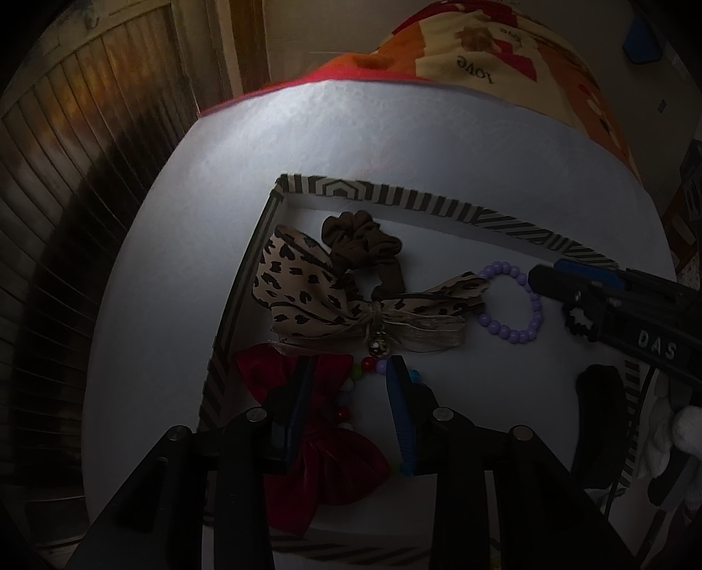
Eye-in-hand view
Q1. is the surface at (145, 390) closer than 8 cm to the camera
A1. no

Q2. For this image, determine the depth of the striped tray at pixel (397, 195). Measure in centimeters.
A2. 18.0 cm

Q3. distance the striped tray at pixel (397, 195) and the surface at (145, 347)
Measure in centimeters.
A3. 21.3 cm

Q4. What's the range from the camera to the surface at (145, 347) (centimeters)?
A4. 15.0 cm

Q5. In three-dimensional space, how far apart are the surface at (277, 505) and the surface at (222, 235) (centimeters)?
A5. 18.6 cm

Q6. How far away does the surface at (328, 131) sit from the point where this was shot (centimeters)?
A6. 21.1 cm

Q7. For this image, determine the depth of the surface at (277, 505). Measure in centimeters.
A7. 10.1 cm

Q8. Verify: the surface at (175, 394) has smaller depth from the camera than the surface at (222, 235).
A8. yes

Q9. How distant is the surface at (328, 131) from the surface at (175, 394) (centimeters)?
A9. 24.3 cm

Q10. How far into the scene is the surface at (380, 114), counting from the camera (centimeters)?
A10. 21.0 cm

